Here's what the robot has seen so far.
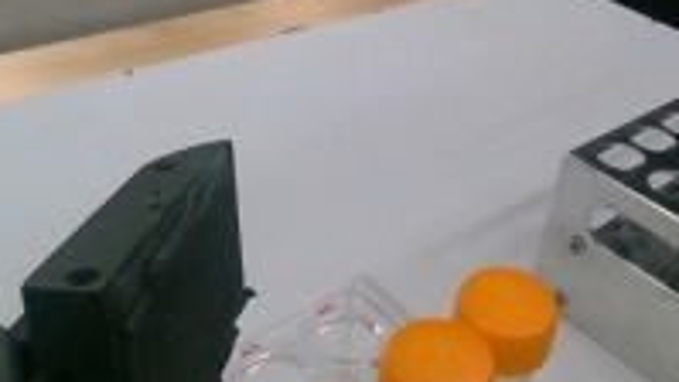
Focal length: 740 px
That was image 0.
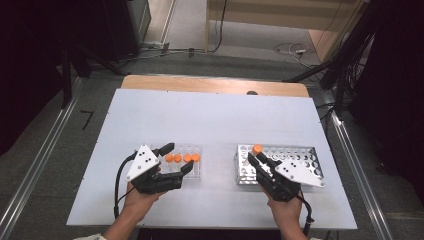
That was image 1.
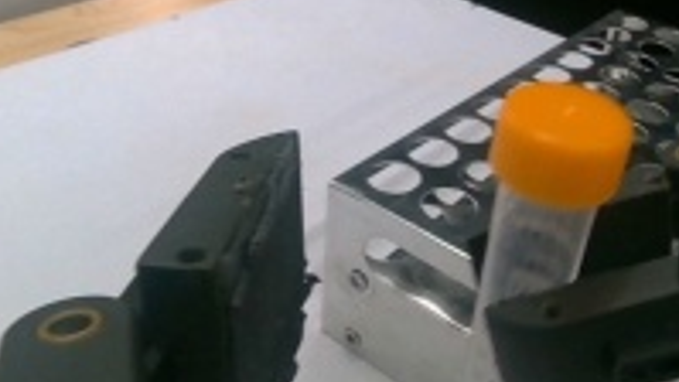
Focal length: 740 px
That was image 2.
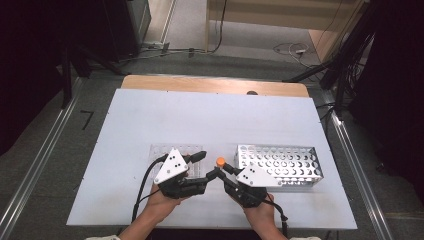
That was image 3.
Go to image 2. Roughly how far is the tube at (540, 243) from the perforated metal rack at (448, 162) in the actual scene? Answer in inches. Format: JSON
{"estimate_in": 6.0}
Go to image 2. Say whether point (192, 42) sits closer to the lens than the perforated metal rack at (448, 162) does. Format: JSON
{"estimate": false}
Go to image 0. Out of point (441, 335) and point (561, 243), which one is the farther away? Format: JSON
{"estimate": "point (561, 243)"}
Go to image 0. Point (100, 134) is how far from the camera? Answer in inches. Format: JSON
{"estimate_in": 16.2}
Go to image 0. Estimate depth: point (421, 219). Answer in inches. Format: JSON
{"estimate_in": 14.2}
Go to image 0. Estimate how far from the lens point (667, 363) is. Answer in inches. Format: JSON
{"estimate_in": 10.7}
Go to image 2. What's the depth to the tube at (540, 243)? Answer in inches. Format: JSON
{"estimate_in": 4.6}
